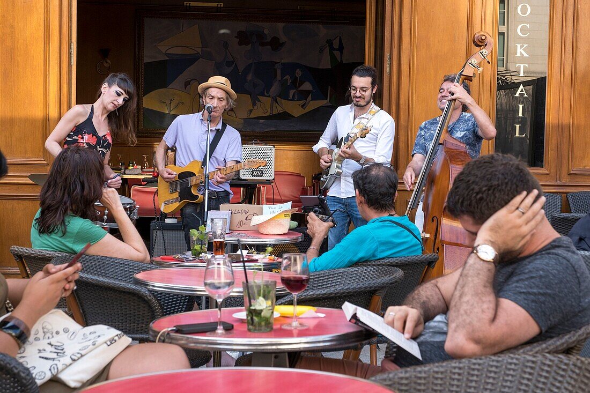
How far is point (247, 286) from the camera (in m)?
1.817
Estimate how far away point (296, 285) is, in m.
1.939
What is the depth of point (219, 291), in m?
1.846
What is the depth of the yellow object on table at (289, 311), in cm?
204.7
